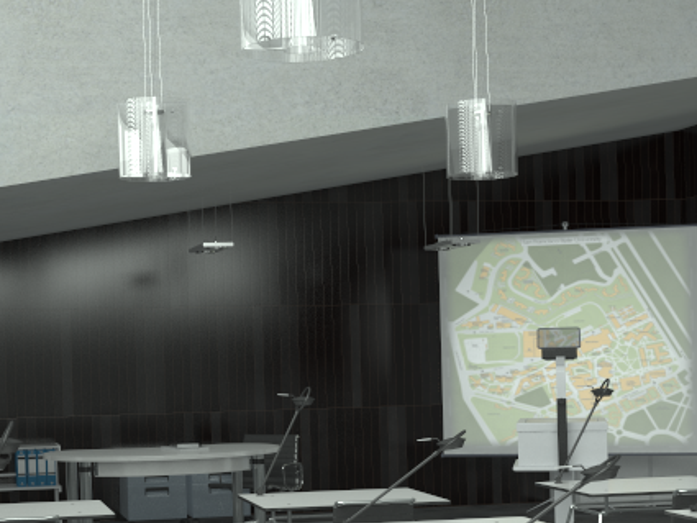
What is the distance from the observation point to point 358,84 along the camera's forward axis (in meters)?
8.37

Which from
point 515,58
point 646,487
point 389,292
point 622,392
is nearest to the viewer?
point 646,487

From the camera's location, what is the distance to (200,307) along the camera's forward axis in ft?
39.6

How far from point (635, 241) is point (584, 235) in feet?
1.28

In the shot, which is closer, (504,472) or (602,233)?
(602,233)

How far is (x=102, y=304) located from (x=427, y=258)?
283cm

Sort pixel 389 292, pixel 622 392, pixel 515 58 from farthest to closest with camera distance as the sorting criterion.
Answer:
pixel 389 292 > pixel 622 392 > pixel 515 58

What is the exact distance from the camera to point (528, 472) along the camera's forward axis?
503 inches

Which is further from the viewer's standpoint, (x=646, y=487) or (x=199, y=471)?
(x=199, y=471)

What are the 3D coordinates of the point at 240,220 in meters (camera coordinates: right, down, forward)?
(-0.91, -0.34, 12.23)

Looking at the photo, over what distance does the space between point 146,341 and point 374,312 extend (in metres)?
1.98

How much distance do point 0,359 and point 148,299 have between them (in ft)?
4.32

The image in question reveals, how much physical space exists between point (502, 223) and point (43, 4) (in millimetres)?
5867

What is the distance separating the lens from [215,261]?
12.1 meters

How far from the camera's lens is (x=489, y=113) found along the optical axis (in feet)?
24.2

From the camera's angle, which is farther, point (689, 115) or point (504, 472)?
point (504, 472)

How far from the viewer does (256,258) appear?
12242 millimetres

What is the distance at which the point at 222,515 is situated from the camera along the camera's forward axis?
37.5ft

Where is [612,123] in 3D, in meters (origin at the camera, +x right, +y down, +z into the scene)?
(1.96, -1.02, 11.28)

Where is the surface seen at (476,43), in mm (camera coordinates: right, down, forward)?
(723, -1246, 8591)

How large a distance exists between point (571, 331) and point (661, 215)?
181 inches

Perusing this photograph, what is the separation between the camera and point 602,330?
11.7 metres

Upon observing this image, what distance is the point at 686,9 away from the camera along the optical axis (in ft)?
29.4
